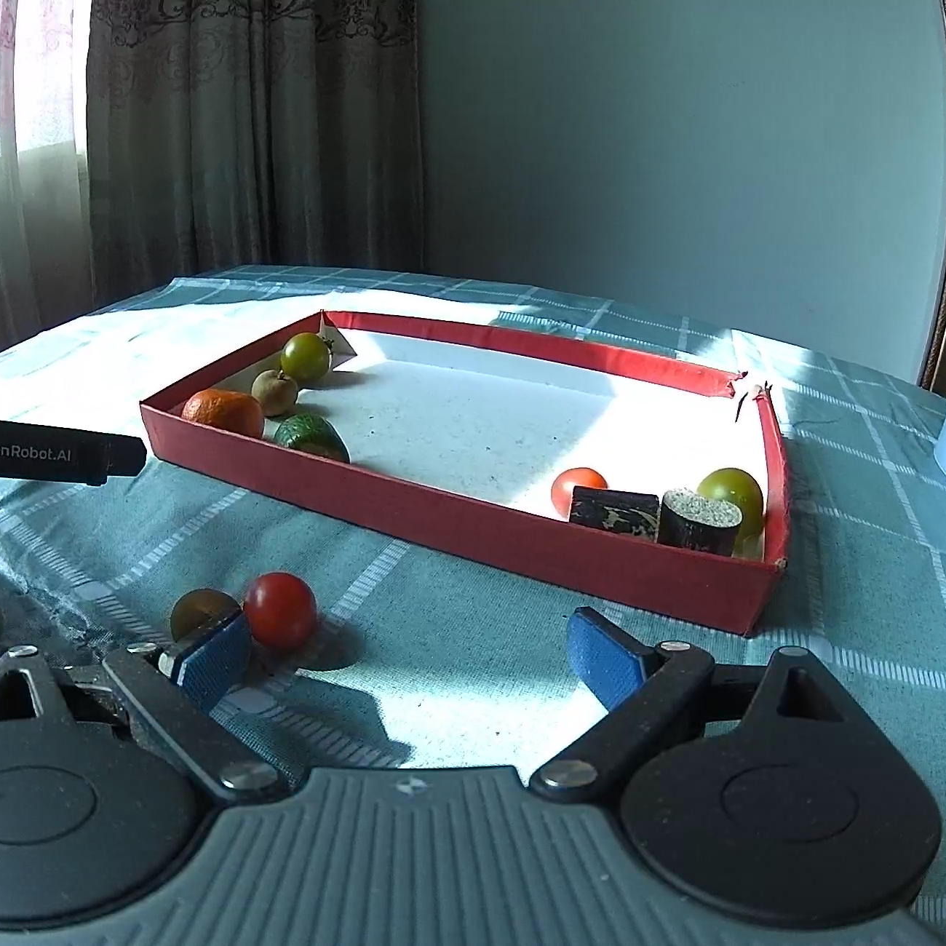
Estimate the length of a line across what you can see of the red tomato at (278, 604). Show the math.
Actual size ~ 2.7 cm
Edge pixels: (268, 574), (294, 649)
Apparent size = sqrt((294 - 268)**2 + (649 - 574)**2) = 79 px
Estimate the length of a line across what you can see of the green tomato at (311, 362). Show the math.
Actual size ~ 3.4 cm
Edge pixels: (286, 343), (326, 373)
Apparent size = sqrt((326 - 286)**2 + (373 - 343)**2) = 50 px
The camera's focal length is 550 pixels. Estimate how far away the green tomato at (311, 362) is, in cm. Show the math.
Depth = focal length * actual size / apparent size = 550 * 3.4 / 50 = 37.4 cm
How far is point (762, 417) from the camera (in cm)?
26.4
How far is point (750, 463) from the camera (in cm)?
26.1
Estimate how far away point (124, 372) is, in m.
0.403
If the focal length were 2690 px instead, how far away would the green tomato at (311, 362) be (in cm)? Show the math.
Depth = focal length * actual size / apparent size = 2690 * 3.4 / 50 = 182.9 cm
